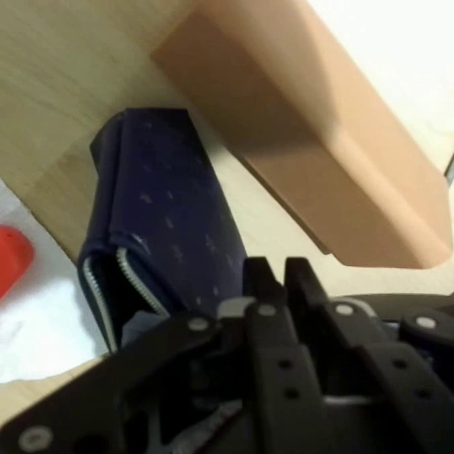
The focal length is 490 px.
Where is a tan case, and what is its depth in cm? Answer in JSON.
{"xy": [252, 56], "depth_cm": 19.3}
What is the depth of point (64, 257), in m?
0.312
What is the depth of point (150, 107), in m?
0.255
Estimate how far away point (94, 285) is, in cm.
17.2
